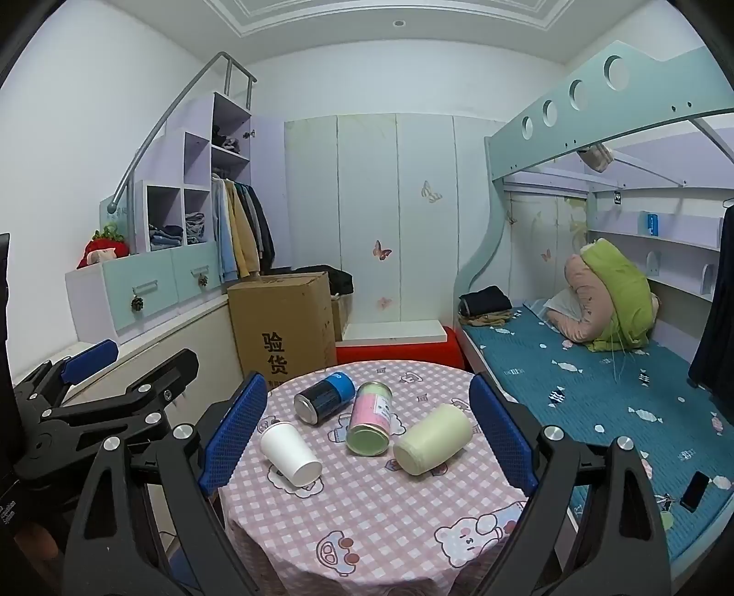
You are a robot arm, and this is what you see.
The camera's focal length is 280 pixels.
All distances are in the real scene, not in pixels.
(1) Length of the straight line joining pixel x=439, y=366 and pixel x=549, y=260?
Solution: Roughly 1.65 m in a straight line.
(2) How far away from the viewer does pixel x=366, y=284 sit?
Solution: About 1.90 m from the camera.
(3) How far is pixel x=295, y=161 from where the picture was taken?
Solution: Roughly 1.72 m from the viewpoint.
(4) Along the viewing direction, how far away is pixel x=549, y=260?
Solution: Pixel x=549, y=260 sits about 1.75 m away.
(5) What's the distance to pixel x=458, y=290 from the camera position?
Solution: Maybe 1.84 m.
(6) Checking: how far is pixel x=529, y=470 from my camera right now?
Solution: Pixel x=529, y=470 sits about 0.06 m away.
